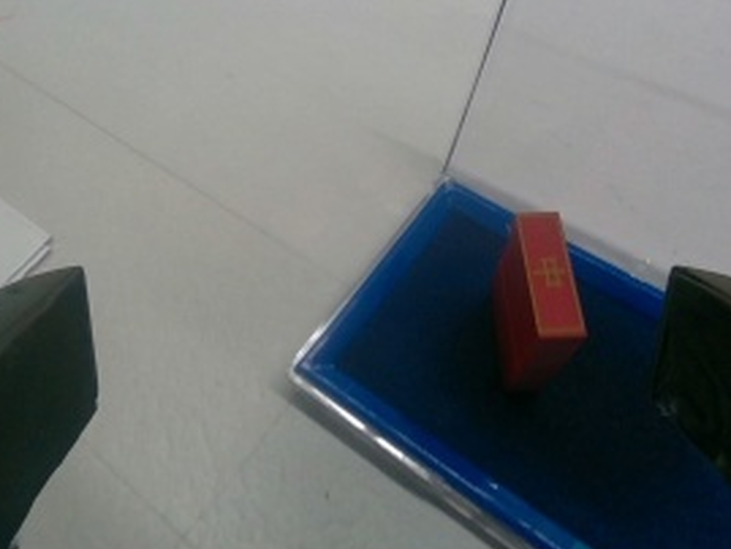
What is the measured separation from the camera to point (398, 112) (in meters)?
0.238

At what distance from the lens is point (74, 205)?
0.728 ft

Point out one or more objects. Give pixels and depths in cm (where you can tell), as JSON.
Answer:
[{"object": "clear lid", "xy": [694, 104]}, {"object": "case", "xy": [449, 379], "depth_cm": 17.0}, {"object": "block", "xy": [536, 300], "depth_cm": 13.5}]

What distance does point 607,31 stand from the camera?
0.256 metres

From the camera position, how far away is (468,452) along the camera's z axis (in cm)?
16.1

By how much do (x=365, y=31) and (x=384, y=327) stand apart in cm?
15.1

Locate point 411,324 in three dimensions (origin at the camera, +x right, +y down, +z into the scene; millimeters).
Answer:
(13, 15, 179)

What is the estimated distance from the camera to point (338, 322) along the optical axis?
0.177m

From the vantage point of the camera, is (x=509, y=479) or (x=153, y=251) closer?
(x=509, y=479)

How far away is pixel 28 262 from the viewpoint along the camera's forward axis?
21.0cm

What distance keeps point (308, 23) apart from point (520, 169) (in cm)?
12.2

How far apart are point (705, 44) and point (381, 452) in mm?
212

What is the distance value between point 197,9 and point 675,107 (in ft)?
0.701

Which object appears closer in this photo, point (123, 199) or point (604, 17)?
point (123, 199)

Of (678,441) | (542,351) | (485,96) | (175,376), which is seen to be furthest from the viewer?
(485,96)

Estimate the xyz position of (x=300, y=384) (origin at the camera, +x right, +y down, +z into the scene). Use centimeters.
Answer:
(-1.9, 3.2, 17.3)

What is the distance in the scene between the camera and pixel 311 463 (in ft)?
0.575

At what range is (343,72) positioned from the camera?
25.1 cm
